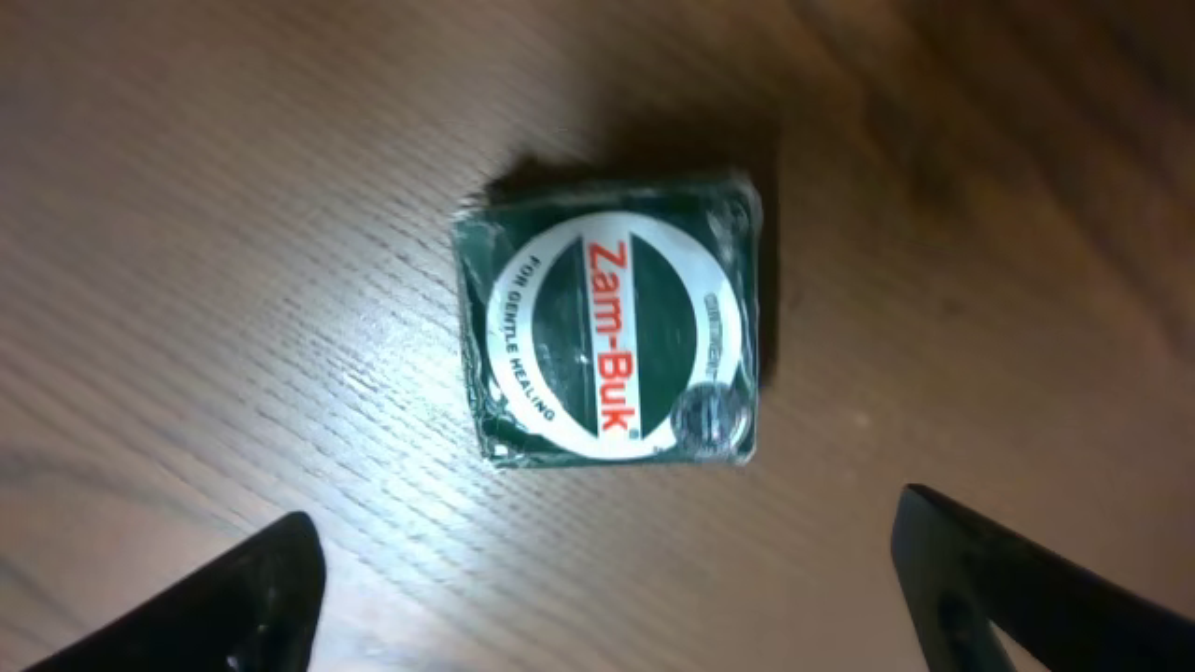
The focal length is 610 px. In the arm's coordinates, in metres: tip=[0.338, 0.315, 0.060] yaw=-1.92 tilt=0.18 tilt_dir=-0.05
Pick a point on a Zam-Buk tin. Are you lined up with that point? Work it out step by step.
Zam-Buk tin: pixel (611, 322)
Going straight down, the gripper lands at: (602, 447)
Offset right in the image ≈ 0.001 m
Offset up in the image ≈ 0.028 m
Image right, in the arm's axes = (cos(yaw), sin(yaw)) = (cos(-1.92), sin(-1.92)) = (-0.342, -0.940)
Image up, in the arm's axes = (-sin(yaw), cos(yaw)) = (0.940, -0.342)
Move = offset right × image right + offset up × image up = 0.001 × (-0.342, -0.940) + 0.028 × (0.940, -0.342) = (0.026, -0.011) m
New position = tip + move = (0.338, 0.315) + (0.026, -0.011) = (0.364, 0.304) m
Distance to move = √(0.026² + (-0.011)²) = 0.028 m
Lined up (within 0.02 m)? 0.028 ≥ 0.02, so no
